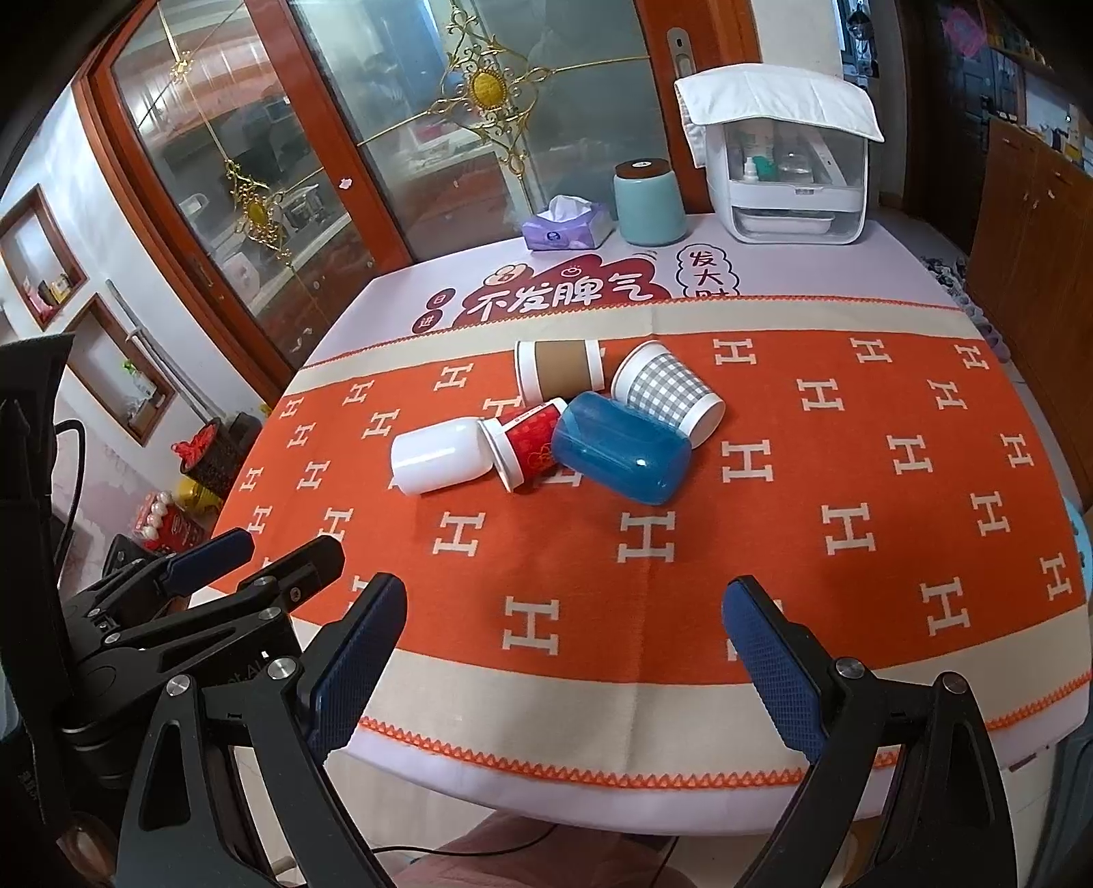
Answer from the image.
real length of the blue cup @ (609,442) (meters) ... 0.114
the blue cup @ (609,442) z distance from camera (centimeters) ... 33.7
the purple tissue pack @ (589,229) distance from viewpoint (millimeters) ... 629
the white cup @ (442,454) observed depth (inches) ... 15.3
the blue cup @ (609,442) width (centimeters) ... 6.7
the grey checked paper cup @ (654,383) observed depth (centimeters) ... 35.4
